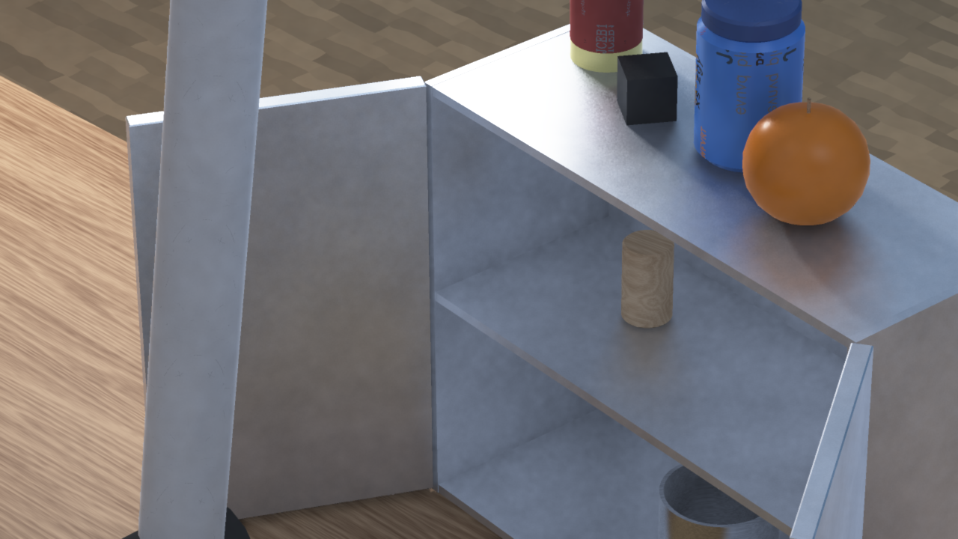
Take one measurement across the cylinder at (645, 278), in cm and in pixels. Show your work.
True span: about 3.6 cm
Edges: (622, 278), (673, 279)
Span in the image = sqrt((673 - 622)^2 + (279 - 278)^2) = 51 px
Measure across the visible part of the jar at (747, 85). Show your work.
True span: about 7.0 cm
Edges: (695, 84), (802, 87)
Span in the image = sqrt((802 - 695)^2 + (87 - 84)^2) = 107 px
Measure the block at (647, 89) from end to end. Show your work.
True span: about 4.7 cm
Edges: (644, 54), (650, 123)
Span in the image = sqrt((650 - 644)^2 + (123 - 54)^2) = 69 px
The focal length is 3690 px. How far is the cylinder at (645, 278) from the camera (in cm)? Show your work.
Depth = focal length * true span / span in the image = 3690 * 3.6 / 51 = 260.5 cm
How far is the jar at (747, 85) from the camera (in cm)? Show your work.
Depth = focal length * true span / span in the image = 3690 * 7.0 / 107 = 241.4 cm
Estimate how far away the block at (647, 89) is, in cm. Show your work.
Depth = focal length * true span / span in the image = 3690 * 4.7 / 69 = 251.3 cm
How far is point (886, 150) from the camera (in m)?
4.743
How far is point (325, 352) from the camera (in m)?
2.645
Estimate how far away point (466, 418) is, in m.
2.719
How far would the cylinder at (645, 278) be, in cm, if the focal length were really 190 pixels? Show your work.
Depth = focal length * true span / span in the image = 190 * 3.6 / 51 = 13.4 cm
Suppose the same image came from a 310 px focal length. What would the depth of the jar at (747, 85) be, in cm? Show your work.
Depth = focal length * true span / span in the image = 310 * 7.0 / 107 = 20.3 cm
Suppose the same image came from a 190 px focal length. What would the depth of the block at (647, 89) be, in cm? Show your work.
Depth = focal length * true span / span in the image = 190 * 4.7 / 69 = 12.9 cm
